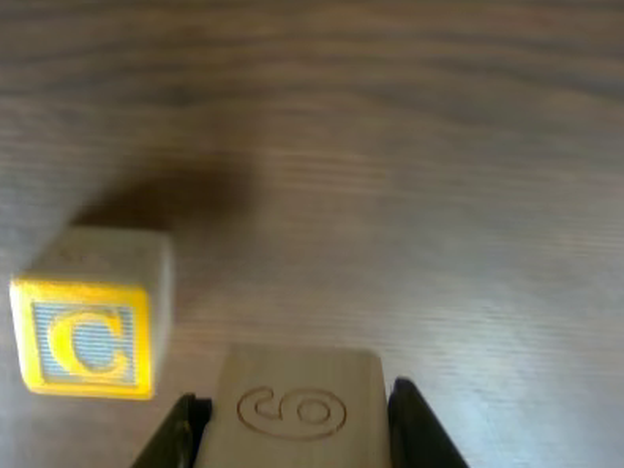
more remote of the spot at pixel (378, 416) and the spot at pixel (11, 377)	the spot at pixel (11, 377)
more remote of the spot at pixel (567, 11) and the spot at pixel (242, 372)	the spot at pixel (567, 11)
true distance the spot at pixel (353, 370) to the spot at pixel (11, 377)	4.4 inches
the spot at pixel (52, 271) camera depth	4.4 inches
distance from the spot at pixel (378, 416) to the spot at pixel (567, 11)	3.9 inches
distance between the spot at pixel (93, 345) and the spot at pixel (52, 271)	0.7 inches
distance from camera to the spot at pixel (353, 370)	3.9 inches
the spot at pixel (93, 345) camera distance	4.4 inches
